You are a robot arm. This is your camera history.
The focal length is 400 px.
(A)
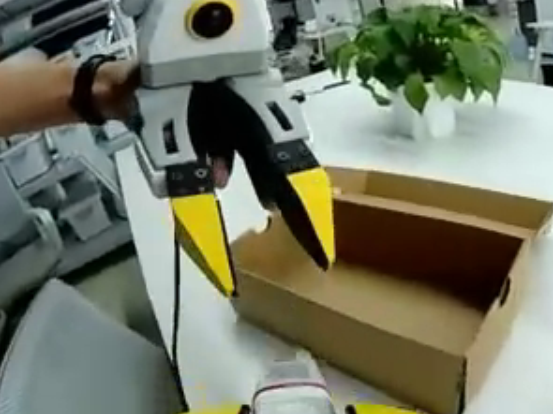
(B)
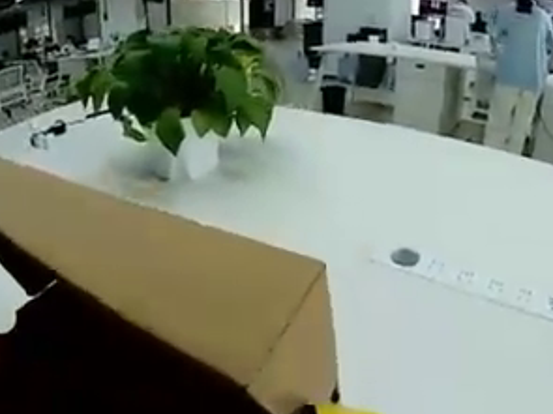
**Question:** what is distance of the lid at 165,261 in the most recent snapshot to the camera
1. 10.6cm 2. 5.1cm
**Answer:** 1

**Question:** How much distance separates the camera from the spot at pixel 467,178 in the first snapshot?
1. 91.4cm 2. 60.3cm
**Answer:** 2

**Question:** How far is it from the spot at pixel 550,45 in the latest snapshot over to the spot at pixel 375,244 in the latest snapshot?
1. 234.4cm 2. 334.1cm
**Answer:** 1

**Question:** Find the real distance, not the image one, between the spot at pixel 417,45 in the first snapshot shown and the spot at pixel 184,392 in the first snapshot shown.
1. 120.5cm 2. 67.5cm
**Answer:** 2

